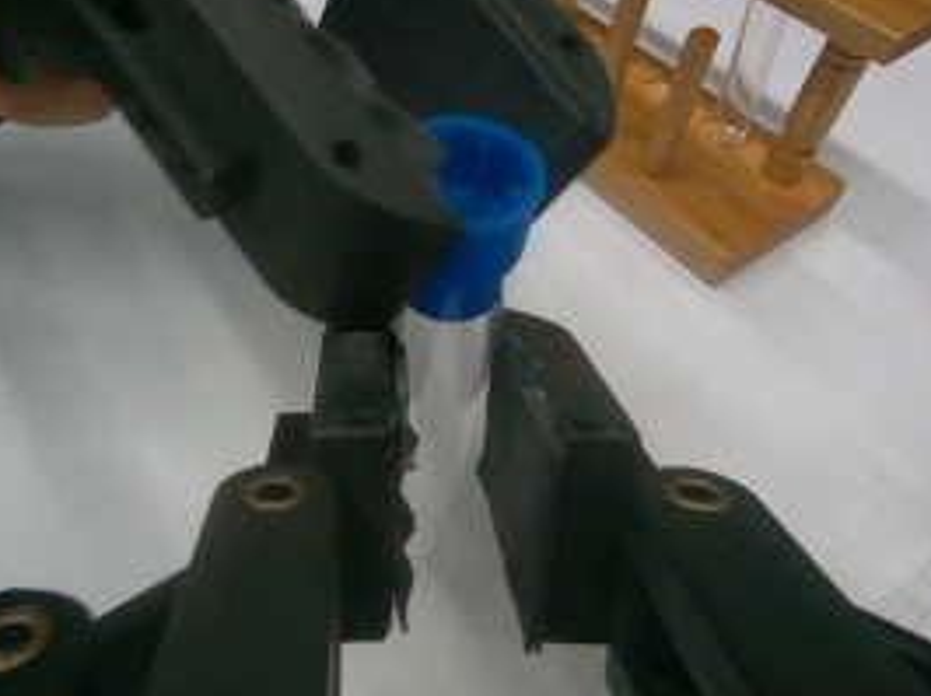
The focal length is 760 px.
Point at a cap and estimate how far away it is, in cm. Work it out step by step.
Pixel: (477, 215)
Opposite edges: (473, 315), (488, 120)
Size in the image = √((488 − 473)² + (315 − 120)²) = 196 px
Real size ≈ 1.9 cm
Distance = focal length × real size / size in the image = 760 × 1.9 / 196 = 7.4 cm
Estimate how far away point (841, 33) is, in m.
0.220
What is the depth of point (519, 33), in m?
0.087
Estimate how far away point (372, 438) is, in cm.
7.4
